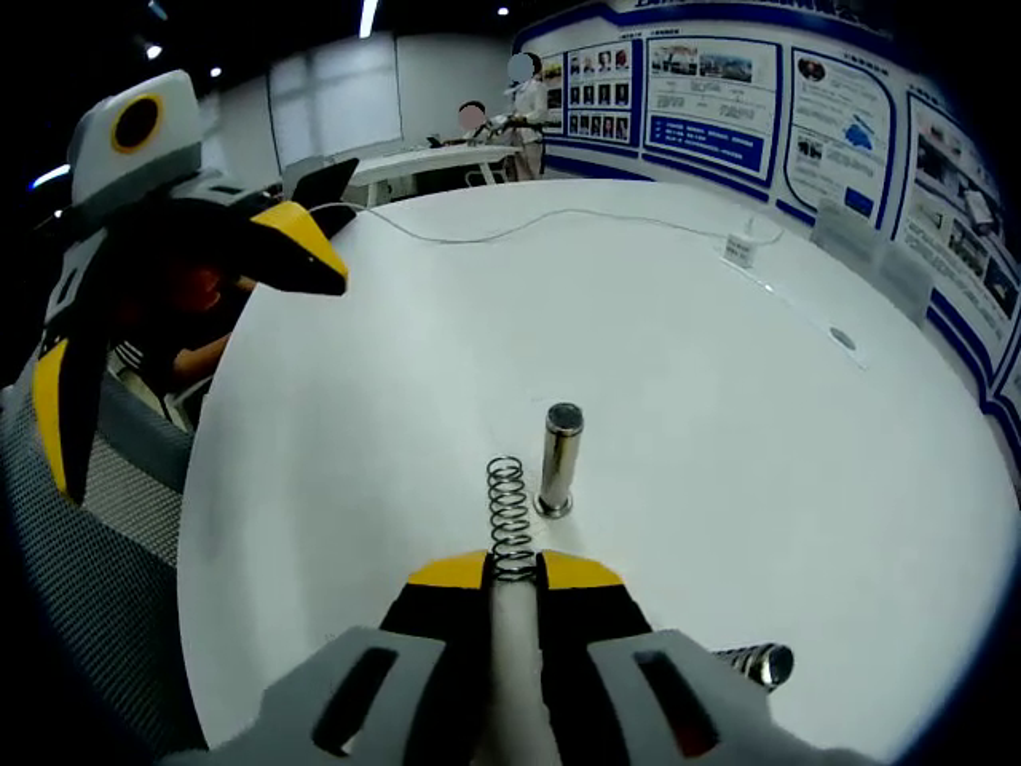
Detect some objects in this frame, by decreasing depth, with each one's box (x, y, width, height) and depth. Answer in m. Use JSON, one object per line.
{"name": "white desk", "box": [351, 145, 166, 62], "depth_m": 1.471}
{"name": "white power adapter", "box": [724, 217, 35, 51], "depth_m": 0.316}
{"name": "silver metal pin", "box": [534, 402, 50, 117], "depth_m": 0.095}

